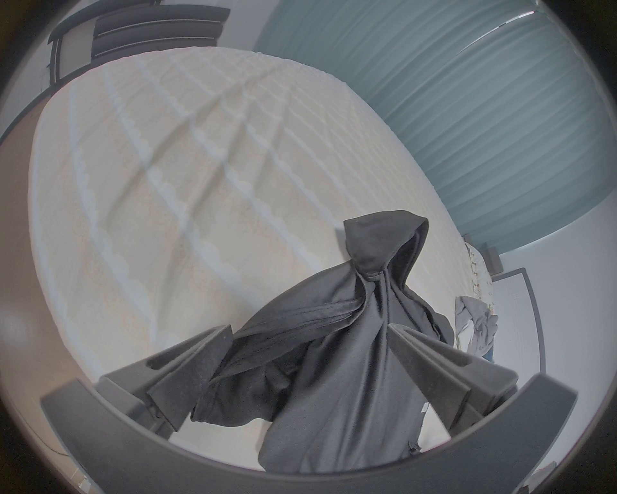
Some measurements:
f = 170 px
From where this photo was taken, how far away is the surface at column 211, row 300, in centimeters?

The surface at column 211, row 300 sits about 12.3 cm away.

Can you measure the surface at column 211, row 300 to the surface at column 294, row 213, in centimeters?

I'd say 13.1 cm.

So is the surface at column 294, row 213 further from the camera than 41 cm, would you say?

no

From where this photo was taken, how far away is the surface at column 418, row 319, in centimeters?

That's 25.9 cm.

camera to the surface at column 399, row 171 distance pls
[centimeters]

I'd say 53.4 cm.

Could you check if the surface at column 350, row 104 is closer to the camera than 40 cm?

no

